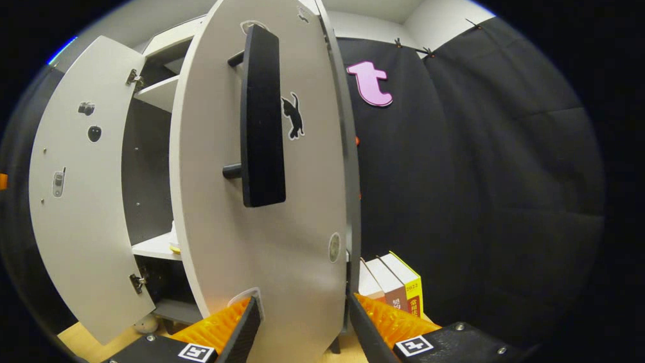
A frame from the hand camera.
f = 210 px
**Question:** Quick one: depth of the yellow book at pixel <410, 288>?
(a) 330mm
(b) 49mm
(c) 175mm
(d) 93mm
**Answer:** a

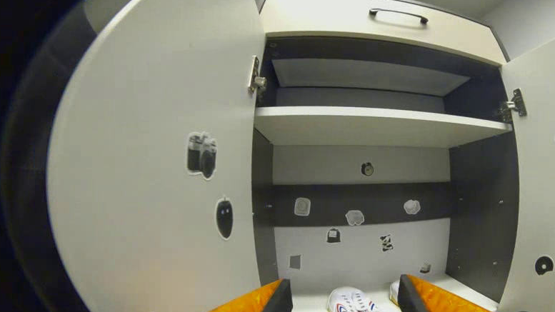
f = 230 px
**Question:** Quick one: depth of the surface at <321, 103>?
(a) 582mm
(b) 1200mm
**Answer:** a

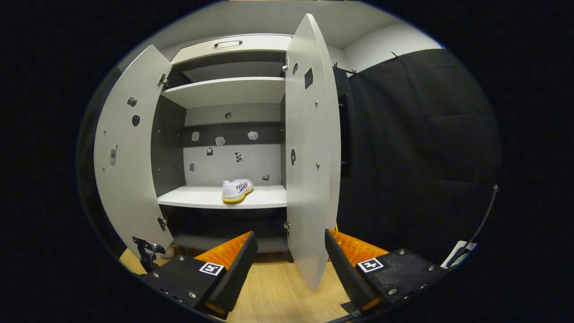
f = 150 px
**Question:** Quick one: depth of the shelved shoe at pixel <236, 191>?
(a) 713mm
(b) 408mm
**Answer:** b

